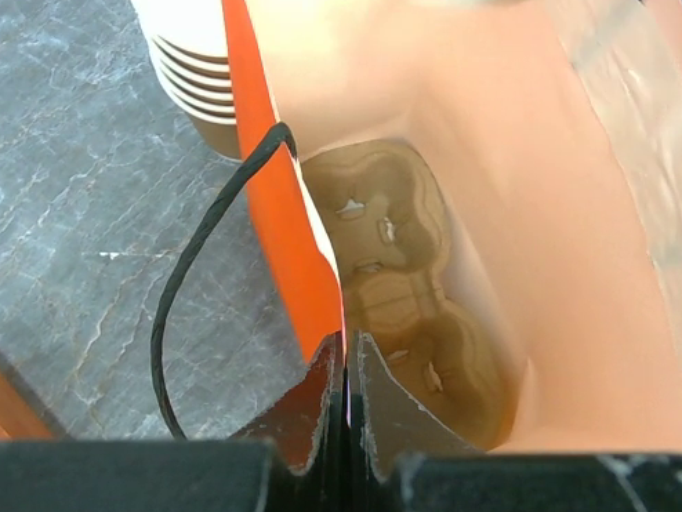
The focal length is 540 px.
point (42, 189) depth value: 0.387 m
viewer distance to point (182, 348): 0.370 m
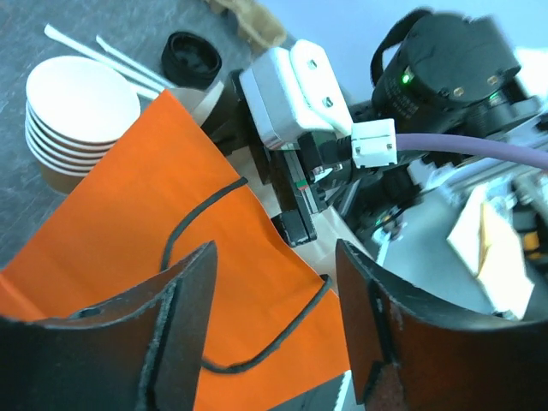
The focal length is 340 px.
point (526, 63) depth value: 0.272 m
viewer distance to point (224, 319): 0.237 m
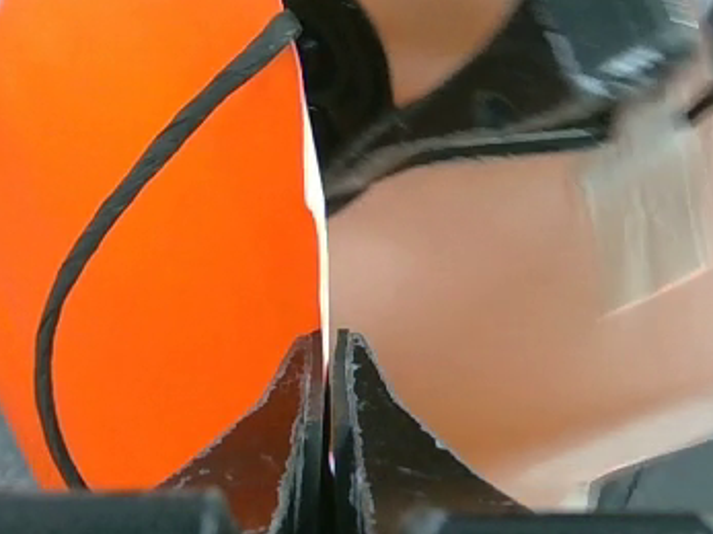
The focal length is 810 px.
point (403, 50) depth value: 0.240 m
viewer distance to point (364, 436): 0.097 m
